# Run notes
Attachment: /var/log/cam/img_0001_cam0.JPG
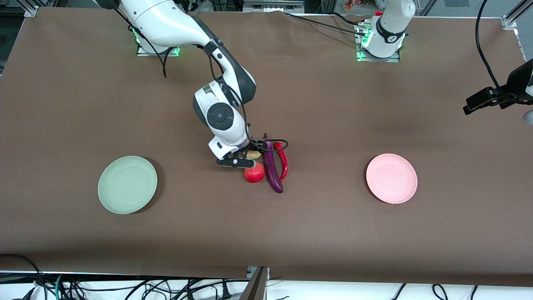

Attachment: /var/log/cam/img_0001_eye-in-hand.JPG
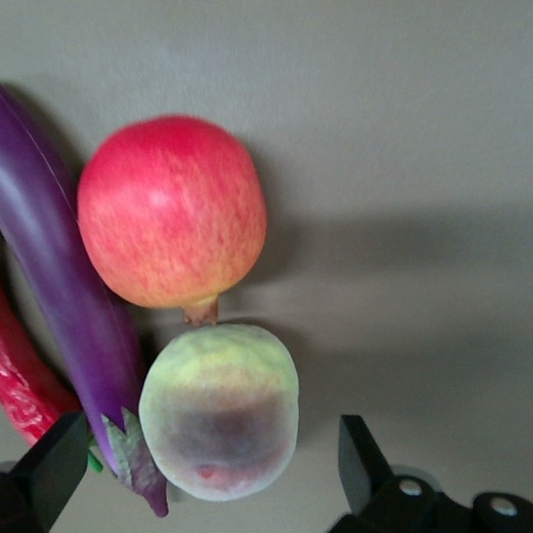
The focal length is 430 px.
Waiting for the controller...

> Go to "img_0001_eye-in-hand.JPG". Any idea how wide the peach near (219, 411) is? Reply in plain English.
I'd put it at 6.9 centimetres.
